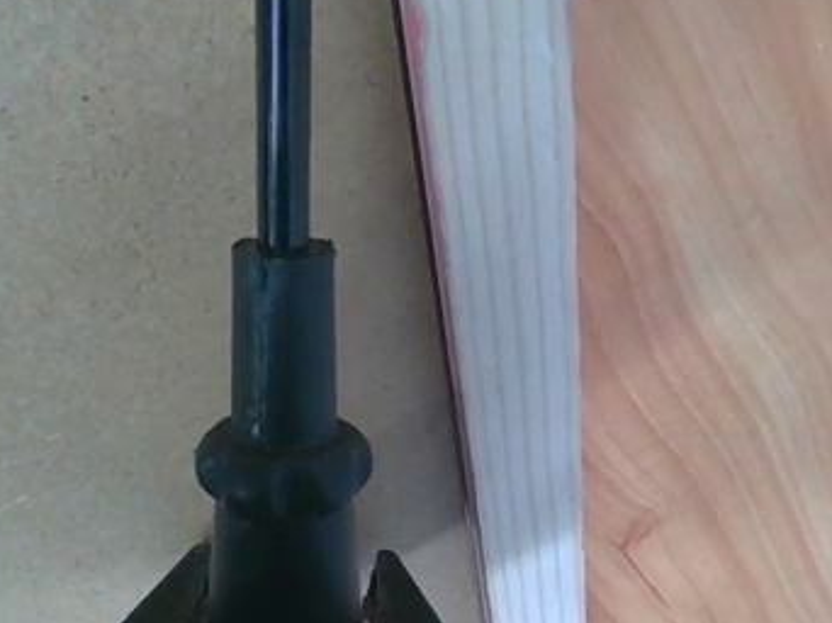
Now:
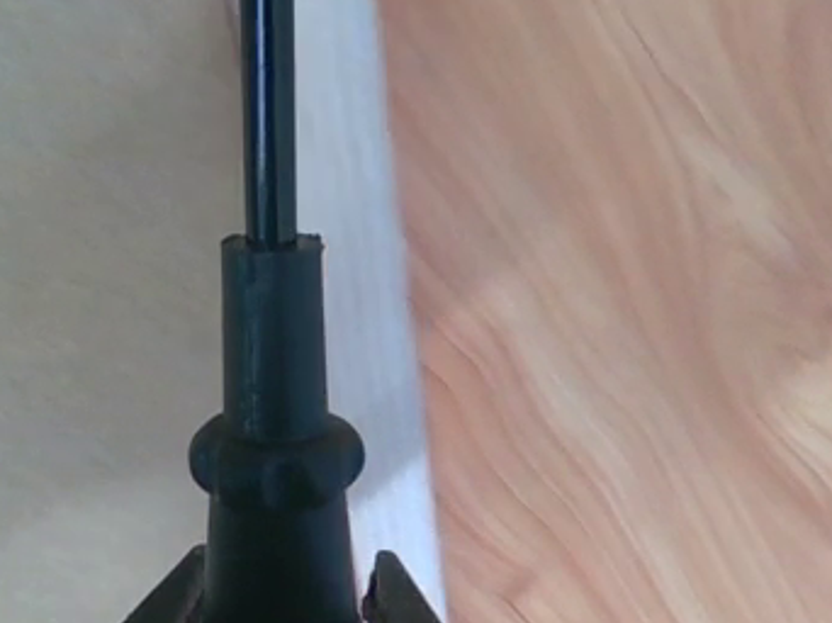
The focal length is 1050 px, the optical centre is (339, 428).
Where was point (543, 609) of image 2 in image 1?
[664, 568]
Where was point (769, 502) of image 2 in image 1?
out of view
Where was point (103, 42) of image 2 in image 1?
out of view
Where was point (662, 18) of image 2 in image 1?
out of view
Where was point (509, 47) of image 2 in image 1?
out of view
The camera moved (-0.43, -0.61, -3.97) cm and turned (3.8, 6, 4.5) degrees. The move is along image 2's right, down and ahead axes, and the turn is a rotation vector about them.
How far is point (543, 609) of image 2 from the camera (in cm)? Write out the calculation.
Match in image 1: (664, 568)
Lens distortion: small
Without the rotation = (664, 568) rotated by (-3.8, -6, -4.5) degrees = (562, 613)
Shift in x = 562 - 543 = 19 px
Pixels from centre = 562 - 339 = 223 px
Depth = (focal length * move right - pixels from centre * move ahead) / shift = (1050 * (-0.43) - 223 * (-3.97)) / 19 = (-451.5 - (-885.31)) / 19 = 433.81 / 19 = 22.8 cm
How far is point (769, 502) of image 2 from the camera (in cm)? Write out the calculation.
Match in image 1: out of view, so can't triangulate
Estimated depth: about 22.1 cm
